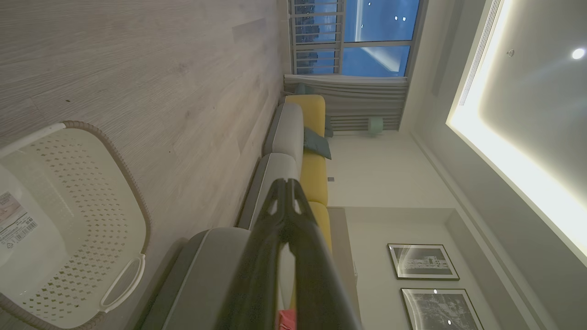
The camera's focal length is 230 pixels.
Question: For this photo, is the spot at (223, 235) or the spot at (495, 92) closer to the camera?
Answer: spot at (223, 235)

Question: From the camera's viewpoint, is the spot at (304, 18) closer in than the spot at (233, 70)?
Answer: No.

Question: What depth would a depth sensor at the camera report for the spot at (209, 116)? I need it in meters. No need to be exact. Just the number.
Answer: 1.1

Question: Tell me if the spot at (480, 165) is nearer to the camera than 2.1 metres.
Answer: No.

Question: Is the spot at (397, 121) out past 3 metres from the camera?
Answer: Yes.

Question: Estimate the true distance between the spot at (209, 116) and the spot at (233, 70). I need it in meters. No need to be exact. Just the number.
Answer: 0.5

